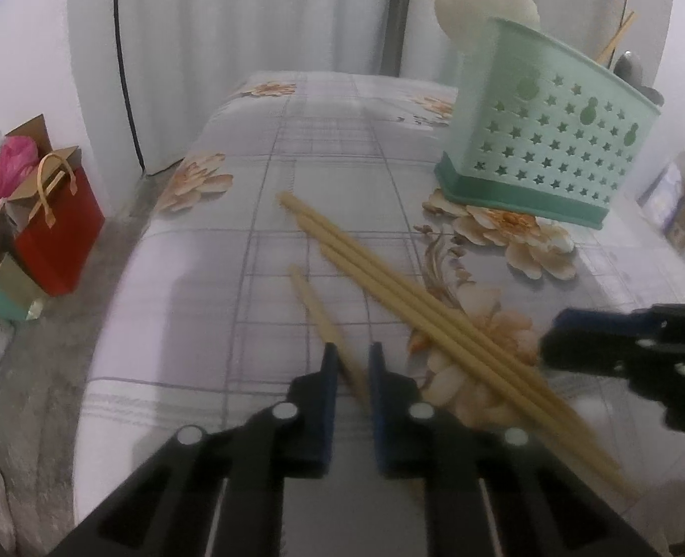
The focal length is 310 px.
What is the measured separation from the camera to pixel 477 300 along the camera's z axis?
16.0 centimetres

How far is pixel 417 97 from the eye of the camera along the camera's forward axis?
1.360 feet

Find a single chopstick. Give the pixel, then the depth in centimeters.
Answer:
[322,319], 14.5 centimeters

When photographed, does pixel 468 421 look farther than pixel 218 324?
No

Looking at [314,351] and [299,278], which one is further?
[299,278]

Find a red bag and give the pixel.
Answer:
(58, 239)

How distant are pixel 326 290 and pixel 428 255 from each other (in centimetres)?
6.6

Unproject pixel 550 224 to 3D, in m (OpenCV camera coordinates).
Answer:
(0.177, -0.046, 0.217)

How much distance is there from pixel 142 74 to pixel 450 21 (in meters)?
1.163

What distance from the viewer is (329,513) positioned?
8.9 centimetres

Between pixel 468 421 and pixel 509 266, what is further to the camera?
pixel 509 266

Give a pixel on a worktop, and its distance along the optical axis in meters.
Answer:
(262, 279), 0.158 meters

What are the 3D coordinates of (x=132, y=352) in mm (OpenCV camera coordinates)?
(-102, 36, 122)

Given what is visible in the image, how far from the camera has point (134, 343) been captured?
0.409ft

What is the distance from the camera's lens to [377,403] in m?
0.089

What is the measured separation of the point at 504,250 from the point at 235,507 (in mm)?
205

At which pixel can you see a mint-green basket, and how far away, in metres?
(543, 148), 0.178 metres

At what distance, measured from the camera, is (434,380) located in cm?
12.8

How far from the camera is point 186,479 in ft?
0.176

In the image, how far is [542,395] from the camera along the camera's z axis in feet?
0.396

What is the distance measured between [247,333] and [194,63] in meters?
1.130
